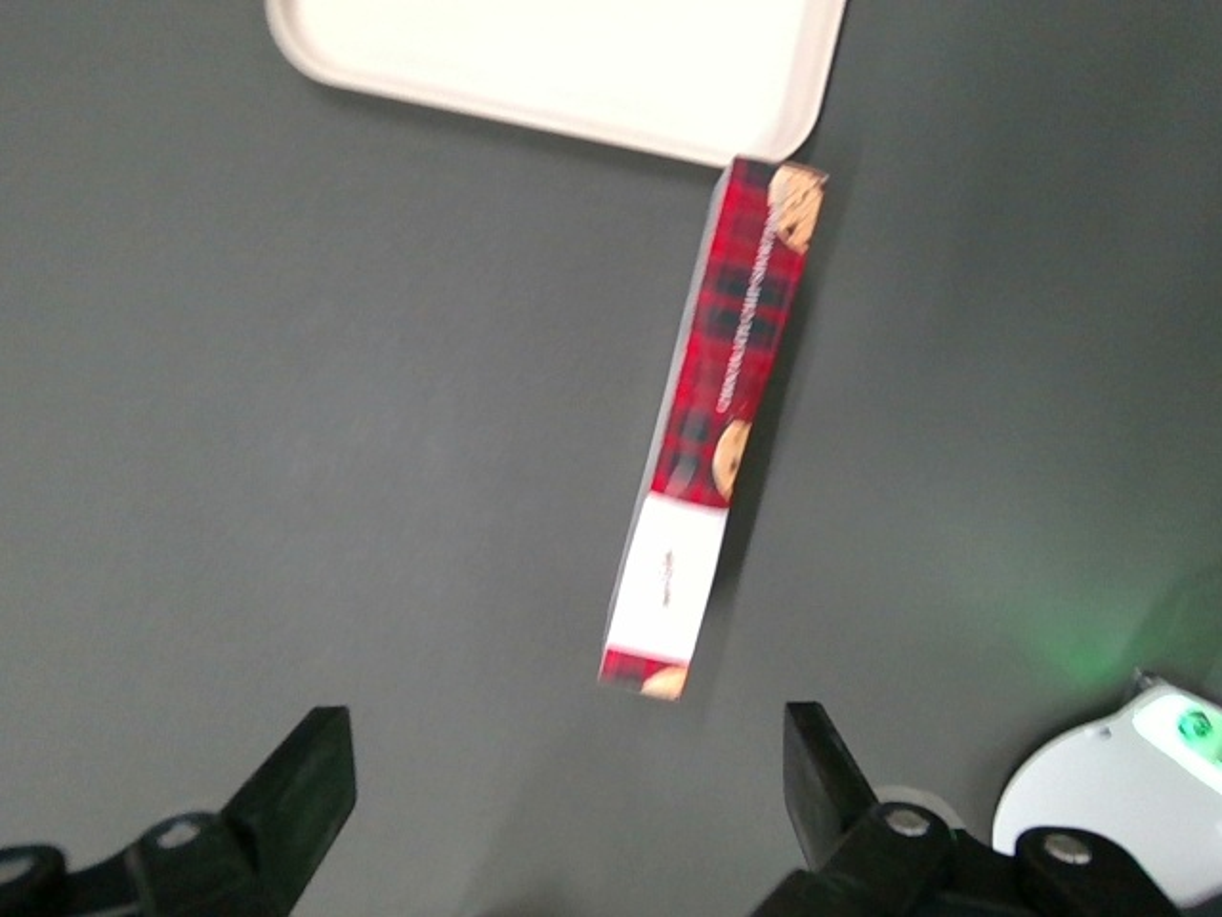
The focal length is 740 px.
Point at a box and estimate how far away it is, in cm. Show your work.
Pixel: (709, 430)
Endpoints: (636, 681), (776, 167)
Apparent span = √((776 - 636)² + (681 - 167)²) = 533 px
Actual span ≈ 23.0 cm
Distance = focal length × actual span / apparent span = 740 × 23.0 / 533 = 31.9 cm
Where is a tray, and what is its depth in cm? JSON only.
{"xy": [573, 67], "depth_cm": 36.2}
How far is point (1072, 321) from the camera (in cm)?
38.7
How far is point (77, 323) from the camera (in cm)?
38.7
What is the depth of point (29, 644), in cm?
42.3
